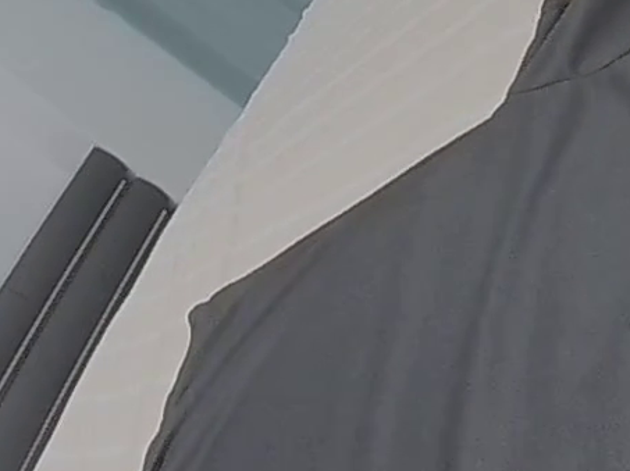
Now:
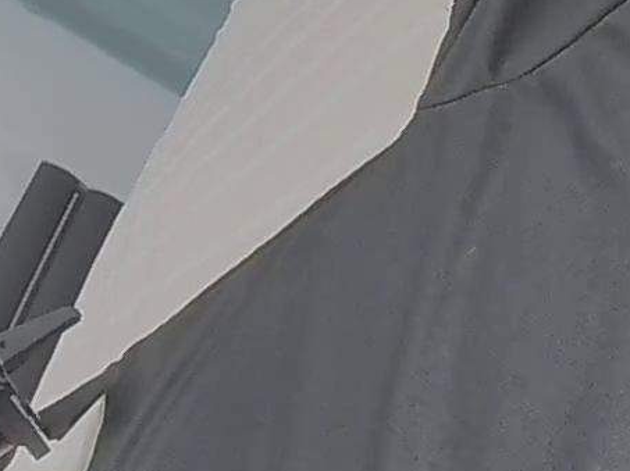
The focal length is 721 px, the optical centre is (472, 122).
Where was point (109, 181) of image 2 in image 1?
[161, 169]
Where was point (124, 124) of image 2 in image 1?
[177, 117]
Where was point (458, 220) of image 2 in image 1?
[542, 172]
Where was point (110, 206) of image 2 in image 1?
[155, 195]
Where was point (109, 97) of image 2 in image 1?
[163, 93]
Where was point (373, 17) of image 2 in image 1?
[459, 28]
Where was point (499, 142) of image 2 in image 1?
[577, 117]
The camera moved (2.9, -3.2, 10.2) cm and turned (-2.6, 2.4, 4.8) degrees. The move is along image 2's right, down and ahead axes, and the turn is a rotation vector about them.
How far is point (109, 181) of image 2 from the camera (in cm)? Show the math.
Match in image 1: (161, 169)
Lens distortion: too large to triangulate
Estimated depth ≈ 232.1 cm
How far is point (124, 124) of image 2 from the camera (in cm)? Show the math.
Match in image 1: (177, 117)
Lens distortion: too large to triangulate
Estimated depth ≈ 241.7 cm
